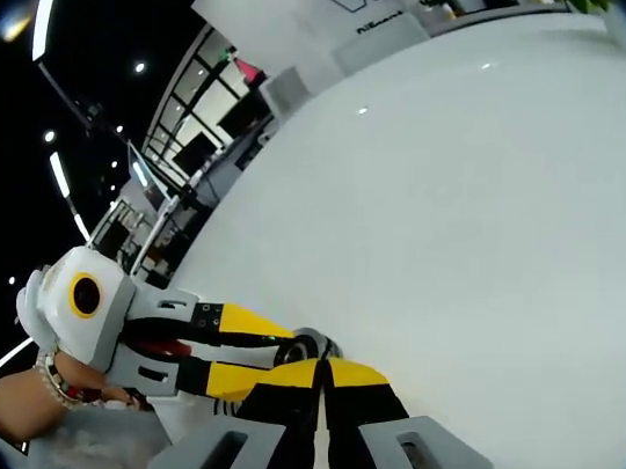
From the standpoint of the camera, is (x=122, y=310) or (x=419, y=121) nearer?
(x=122, y=310)

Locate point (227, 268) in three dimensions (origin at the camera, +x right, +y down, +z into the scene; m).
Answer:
(-0.123, 0.048, 0.337)

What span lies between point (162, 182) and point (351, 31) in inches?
86.76

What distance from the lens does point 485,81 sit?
0.224 metres

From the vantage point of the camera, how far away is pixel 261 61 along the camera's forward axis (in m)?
1.980

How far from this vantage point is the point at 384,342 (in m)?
0.125

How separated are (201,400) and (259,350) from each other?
0.097 metres

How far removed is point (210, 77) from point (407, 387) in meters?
4.094

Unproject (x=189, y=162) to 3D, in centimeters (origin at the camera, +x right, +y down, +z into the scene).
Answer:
(-140.0, -81.3, 243.7)

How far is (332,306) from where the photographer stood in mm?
168

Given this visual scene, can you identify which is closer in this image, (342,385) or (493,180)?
(342,385)

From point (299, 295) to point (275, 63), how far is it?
2.540 m

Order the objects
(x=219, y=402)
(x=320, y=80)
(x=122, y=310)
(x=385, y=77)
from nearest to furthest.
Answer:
(x=122, y=310), (x=219, y=402), (x=385, y=77), (x=320, y=80)

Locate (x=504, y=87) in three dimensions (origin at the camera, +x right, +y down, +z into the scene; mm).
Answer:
(233, -184, 189)

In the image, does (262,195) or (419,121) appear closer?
(419,121)

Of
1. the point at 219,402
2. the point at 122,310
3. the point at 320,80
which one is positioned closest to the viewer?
the point at 122,310

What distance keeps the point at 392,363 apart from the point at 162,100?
4625 millimetres

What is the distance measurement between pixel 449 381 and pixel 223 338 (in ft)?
0.435

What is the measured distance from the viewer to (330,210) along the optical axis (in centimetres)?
25.5

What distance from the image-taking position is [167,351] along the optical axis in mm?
152

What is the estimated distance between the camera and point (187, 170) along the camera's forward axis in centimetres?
241.7

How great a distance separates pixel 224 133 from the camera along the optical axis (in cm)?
373.8

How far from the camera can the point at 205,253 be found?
47.0 cm
